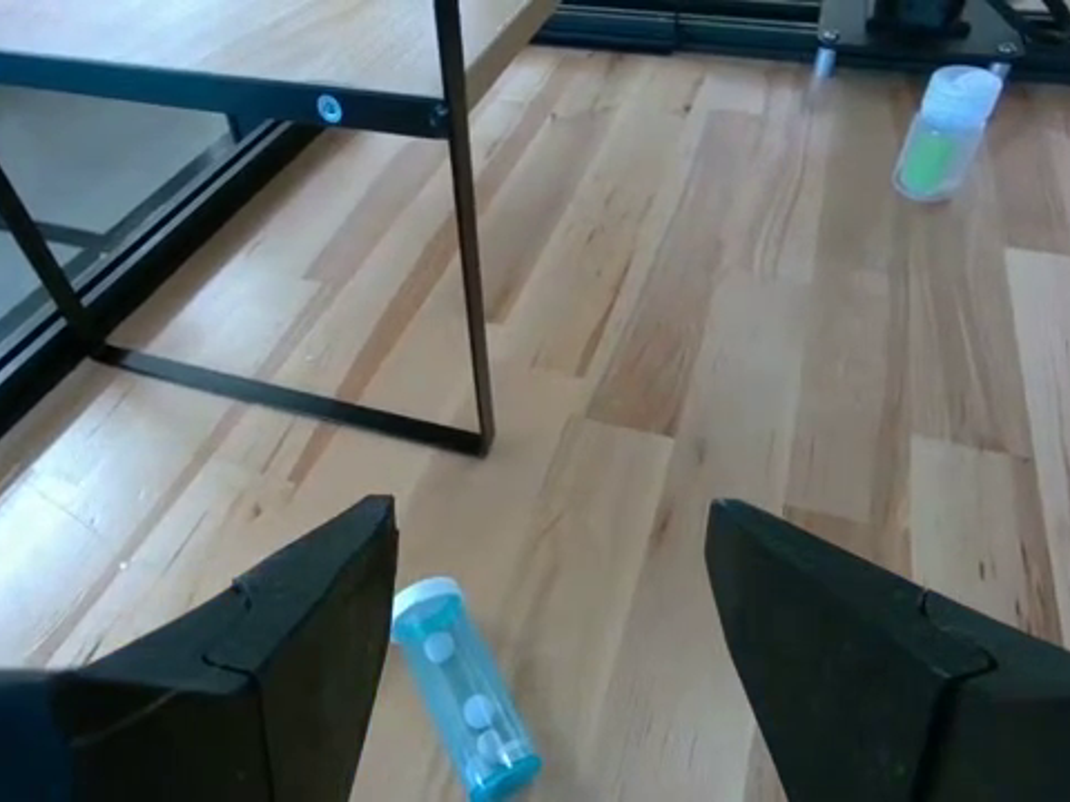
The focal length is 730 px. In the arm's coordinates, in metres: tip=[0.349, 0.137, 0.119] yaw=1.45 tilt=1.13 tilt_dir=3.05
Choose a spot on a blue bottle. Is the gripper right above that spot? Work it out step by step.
Blue bottle: at (493, 756)
Going straight down, the gripper lands at: (570, 797)
Gap right in the image ≈ -0.021 m
Gap up in the image ≈ 0.008 m
Image right, in the arm's axes = (cos(yaw), sin(yaw)) = (cos(1.45), sin(1.45)) = (0.121, 0.993)
Image up, in the arm's axes = (-sin(yaw), cos(yaw)) = (-0.993, 0.121)
Move = gap right × image right + gap up × image up = -0.021 × (0.121, 0.993) + 0.008 × (-0.993, 0.121) = (-0.010, -0.020) m
Target = tip + move = (0.349, 0.137) + (-0.010, -0.020) = (0.339, 0.117) m
Length of the move = √((-0.010)² + (-0.020)²) = 0.022 m
Lined up (within 0.02 m)? 0.022 ≥ 0.02, so no
